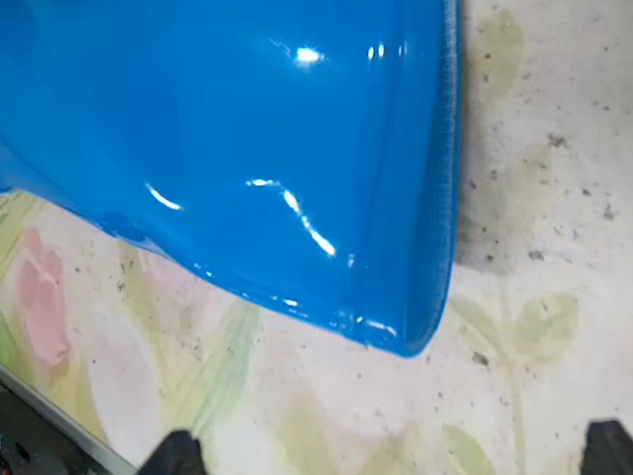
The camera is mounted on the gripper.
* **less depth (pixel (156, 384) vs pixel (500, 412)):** Pixel (500, 412)
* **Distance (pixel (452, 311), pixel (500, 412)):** 2.8 cm
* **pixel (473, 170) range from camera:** 17.4 cm
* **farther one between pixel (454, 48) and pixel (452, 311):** Pixel (452, 311)
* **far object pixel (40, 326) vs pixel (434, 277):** Pixel (40, 326)
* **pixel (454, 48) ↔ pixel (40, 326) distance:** 28.5 cm
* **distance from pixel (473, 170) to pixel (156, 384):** 18.4 cm
